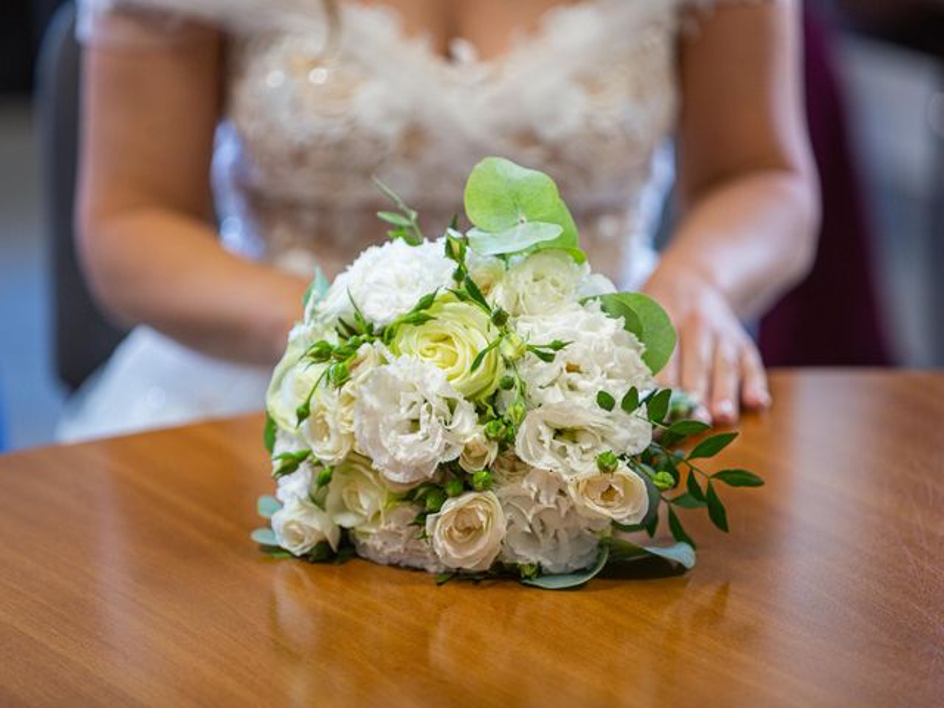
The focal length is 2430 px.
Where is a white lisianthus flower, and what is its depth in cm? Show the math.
Location: (385, 282)
Opposite edges: (314, 313), (447, 258)
Size in pixels = √((447 − 314)² + (313 − 258)²) = 144 px
Actual size ≈ 7.8 cm
Depth = focal length × actual size / size in pixels = 2430 × 7.8 / 144 = 131.6 cm
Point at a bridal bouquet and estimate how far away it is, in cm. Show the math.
Location: (484, 406)
Opposite edges: (272, 379), (732, 437)
Size in pixels = √((732 − 272)² + (437 − 379)²) = 464 px
Actual size ≈ 24.9 cm
Depth = focal length × actual size / size in pixels = 2430 × 24.9 / 464 = 130.4 cm
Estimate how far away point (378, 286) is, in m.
1.321
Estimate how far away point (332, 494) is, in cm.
133.9
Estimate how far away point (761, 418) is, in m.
1.666
